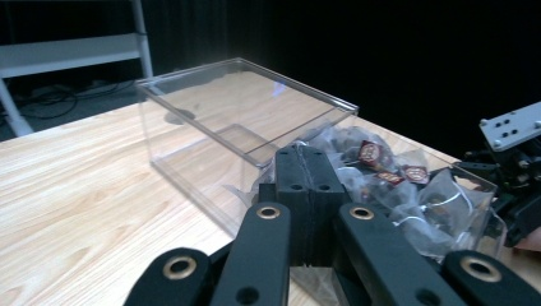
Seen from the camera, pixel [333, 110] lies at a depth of 11.9 inches.
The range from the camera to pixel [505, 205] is 10.5 inches.
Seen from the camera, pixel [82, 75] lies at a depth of 71.5 inches.
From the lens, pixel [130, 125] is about 16.6 inches away.
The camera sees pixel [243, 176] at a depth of 8.8 inches.
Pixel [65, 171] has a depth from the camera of 13.0 inches.
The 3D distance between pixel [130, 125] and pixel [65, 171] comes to 4.6 inches.
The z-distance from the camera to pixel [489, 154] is 12.9 inches.
